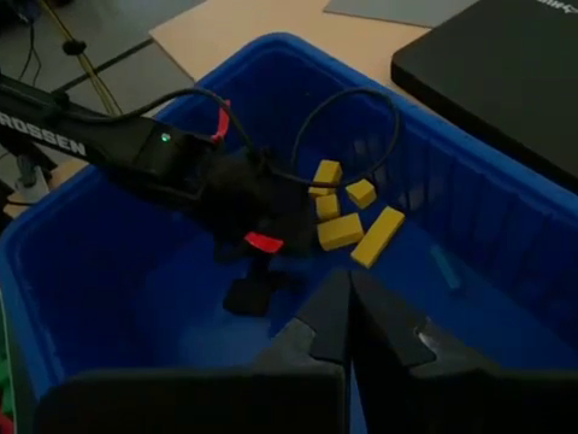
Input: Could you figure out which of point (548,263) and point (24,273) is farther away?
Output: Point (24,273).
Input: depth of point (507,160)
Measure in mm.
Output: 325 millimeters.
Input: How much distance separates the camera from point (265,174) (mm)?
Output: 394 millimeters.
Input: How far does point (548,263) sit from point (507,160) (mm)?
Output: 106 millimeters.
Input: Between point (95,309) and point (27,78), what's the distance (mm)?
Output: 2692 millimeters.
